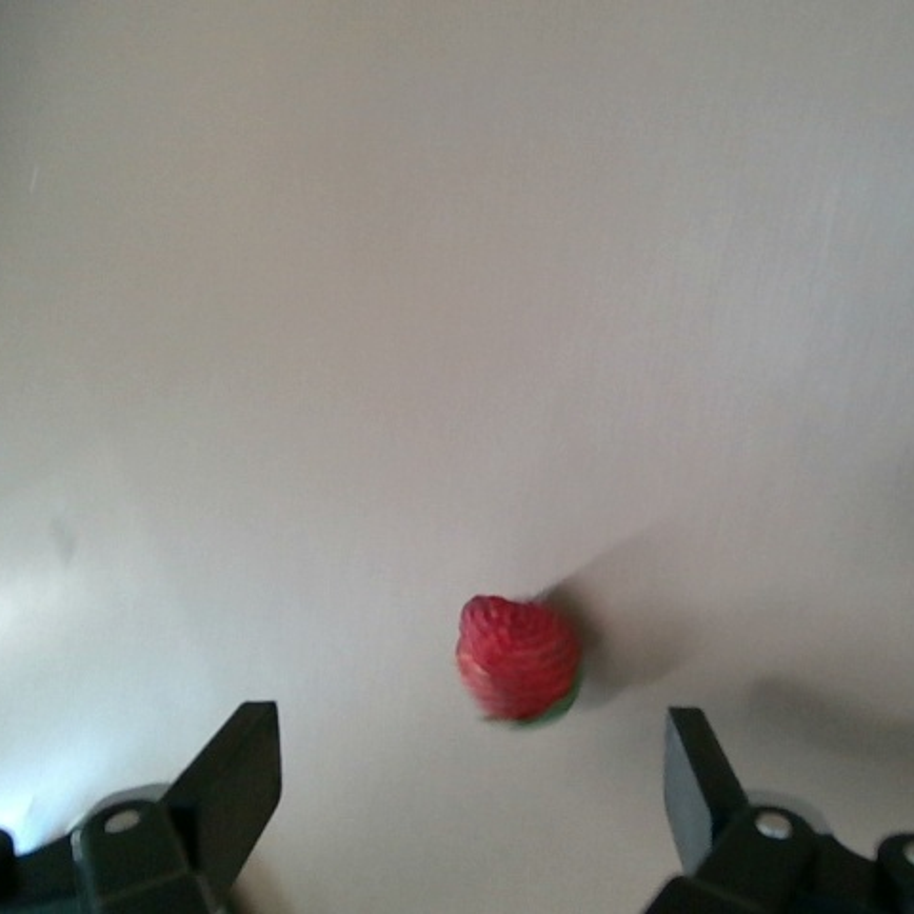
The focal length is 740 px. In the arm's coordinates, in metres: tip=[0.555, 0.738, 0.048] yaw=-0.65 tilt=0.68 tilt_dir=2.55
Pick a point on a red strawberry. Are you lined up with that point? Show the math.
Red strawberry: at (518, 652)
Spot straight below the gripper: (566, 674)
Error right in the image ≈ -0.009 m
Error up in the image ≈ 0.007 m
Image right, in the arm's axes = (cos(yaw), sin(yaw)) = (cos(-0.65), sin(-0.65)) = (0.796, -0.605)
Image up, in the arm's axes = (-sin(yaw), cos(yaw)) = (0.605, 0.796)
Move = error right × image right + error up × image up = -0.009 × (0.796, -0.605) + 0.007 × (0.605, 0.796) = (-0.003, 0.011) m
Goal = tip + move = (0.555, 0.738) + (-0.003, 0.011) = (0.552, 0.749) m
Length of the move = √((-0.003)² + 0.011²) = 0.011 m
Lined up (within 0.02 m)? 0.011 < 0.02, so yes
